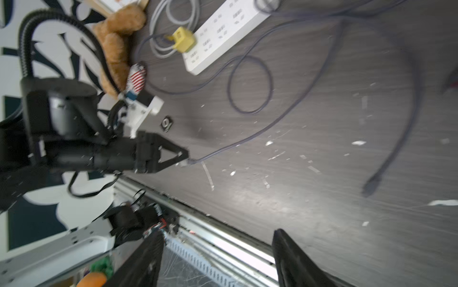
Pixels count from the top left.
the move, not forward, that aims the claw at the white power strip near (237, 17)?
right 0.031 m, then up 0.157 m
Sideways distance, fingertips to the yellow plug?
left 0.081 m
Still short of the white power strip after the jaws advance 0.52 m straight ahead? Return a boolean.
false
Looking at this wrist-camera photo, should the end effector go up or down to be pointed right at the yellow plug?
up
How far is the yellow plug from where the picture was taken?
0.339 m
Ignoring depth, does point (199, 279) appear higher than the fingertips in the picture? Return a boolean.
false
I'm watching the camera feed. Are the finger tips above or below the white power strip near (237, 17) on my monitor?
below
